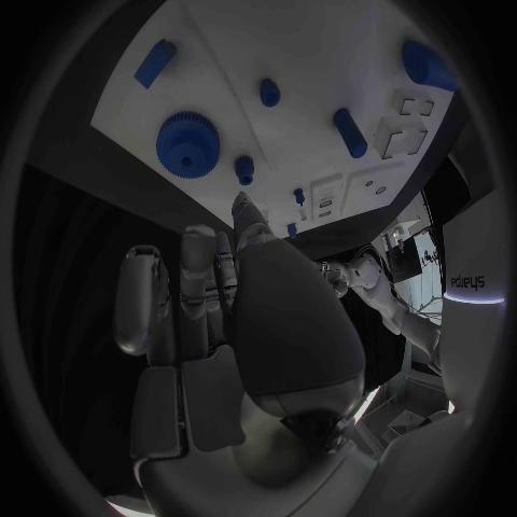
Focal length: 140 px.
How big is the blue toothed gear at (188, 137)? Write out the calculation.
Real size ≈ 5.3 cm
Edges: (188, 111), (188, 179)
Size in the image = 179 - 111 = 68 px
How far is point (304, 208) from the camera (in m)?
0.258
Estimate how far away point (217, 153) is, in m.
0.121
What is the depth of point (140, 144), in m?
0.096
